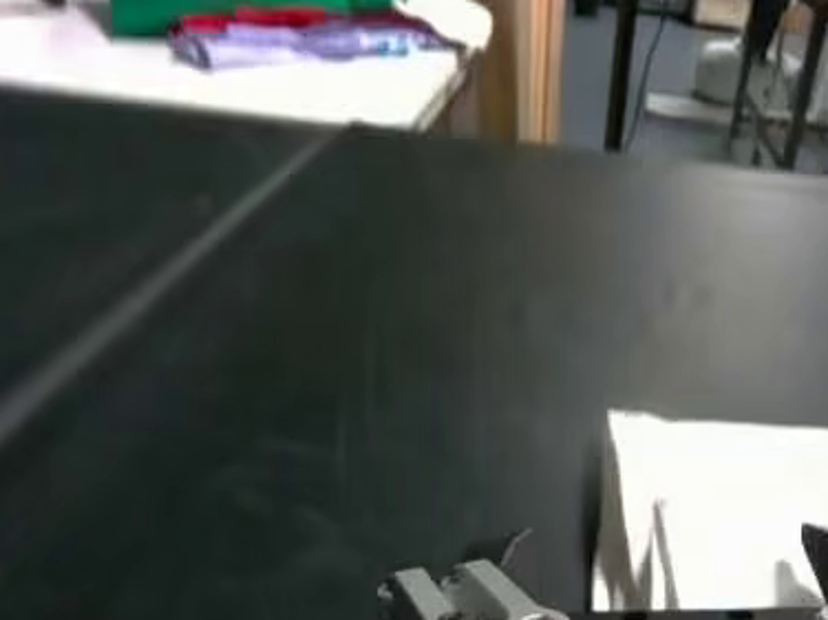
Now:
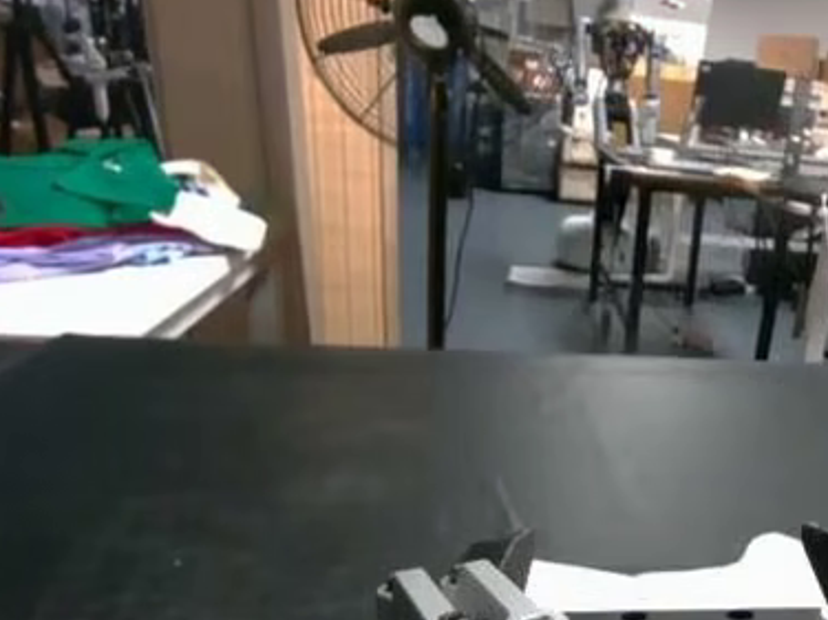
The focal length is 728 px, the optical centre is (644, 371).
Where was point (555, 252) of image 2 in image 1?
[693, 81]
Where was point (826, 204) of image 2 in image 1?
out of view
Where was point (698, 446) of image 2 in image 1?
out of view
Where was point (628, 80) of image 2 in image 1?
out of view
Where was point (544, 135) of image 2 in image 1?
out of view
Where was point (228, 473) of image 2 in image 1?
[574, 273]
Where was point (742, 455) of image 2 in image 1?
out of view
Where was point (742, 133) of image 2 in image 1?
out of view
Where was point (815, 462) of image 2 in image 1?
out of view
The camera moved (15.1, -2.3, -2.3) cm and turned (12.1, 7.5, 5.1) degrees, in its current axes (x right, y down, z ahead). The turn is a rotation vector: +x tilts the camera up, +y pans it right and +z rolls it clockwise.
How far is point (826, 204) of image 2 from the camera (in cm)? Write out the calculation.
Same point in image 1: out of view, so can't triangulate
Depth by eye ≈ 164.8 cm
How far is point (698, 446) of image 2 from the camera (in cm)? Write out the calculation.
Same point in image 1: out of view, so can't triangulate
Depth by eye ≈ 51.6 cm
